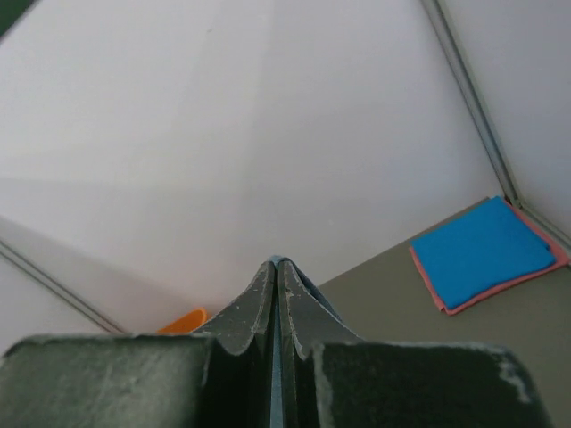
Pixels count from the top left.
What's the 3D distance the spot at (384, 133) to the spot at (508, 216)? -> 0.330 m
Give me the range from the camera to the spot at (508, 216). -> 0.761 m
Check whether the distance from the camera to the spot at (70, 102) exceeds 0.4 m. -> yes
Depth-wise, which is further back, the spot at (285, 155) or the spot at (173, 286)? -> the spot at (173, 286)
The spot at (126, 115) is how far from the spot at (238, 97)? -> 0.261 m
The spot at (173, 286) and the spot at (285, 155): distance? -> 0.534 m
